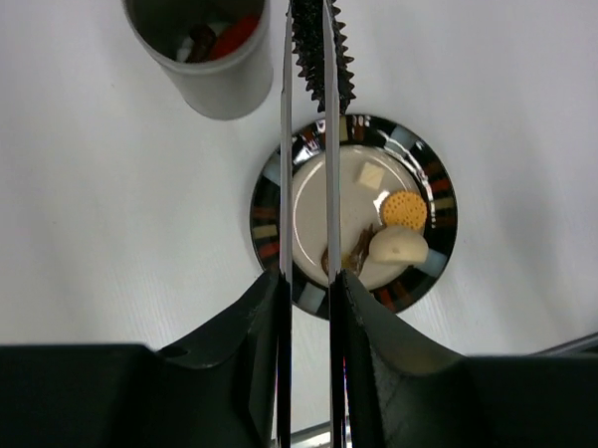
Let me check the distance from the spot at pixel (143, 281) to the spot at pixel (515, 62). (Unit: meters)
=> approximately 0.493 m
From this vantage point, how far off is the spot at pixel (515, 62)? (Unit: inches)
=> approximately 17.6 in
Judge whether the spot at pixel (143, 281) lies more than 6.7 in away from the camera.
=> yes
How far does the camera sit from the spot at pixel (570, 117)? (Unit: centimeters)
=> approximately 45.1 cm
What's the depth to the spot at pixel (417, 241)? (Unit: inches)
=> approximately 15.0 in
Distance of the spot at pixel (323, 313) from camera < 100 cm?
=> yes
